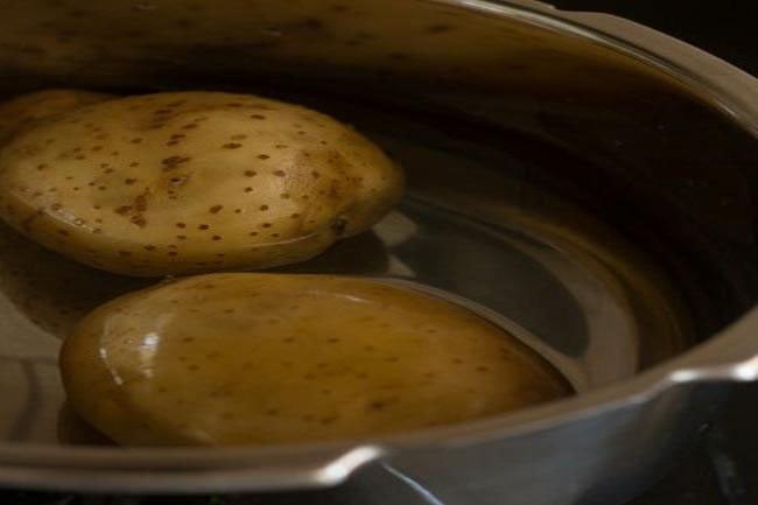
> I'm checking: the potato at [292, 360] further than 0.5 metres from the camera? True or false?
False.
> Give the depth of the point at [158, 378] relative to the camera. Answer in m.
About 0.388 metres.
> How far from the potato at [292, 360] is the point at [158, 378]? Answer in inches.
Somewhere around 1.0 inches.
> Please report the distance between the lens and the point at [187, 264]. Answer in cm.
Approximately 45.1 centimetres.
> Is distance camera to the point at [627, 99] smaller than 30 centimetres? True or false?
False.
